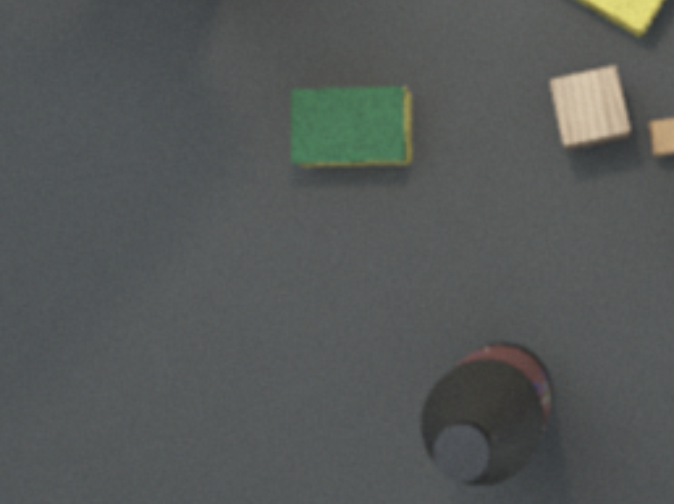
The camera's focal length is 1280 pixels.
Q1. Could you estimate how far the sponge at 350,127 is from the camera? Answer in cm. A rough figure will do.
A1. 98 centimeters

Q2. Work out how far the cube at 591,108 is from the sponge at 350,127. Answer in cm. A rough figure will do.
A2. 18 centimeters

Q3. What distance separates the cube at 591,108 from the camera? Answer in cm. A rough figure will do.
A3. 93 centimeters

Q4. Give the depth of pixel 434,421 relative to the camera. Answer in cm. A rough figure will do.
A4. 79 centimeters

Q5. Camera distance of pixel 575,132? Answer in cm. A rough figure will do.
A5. 93 centimeters

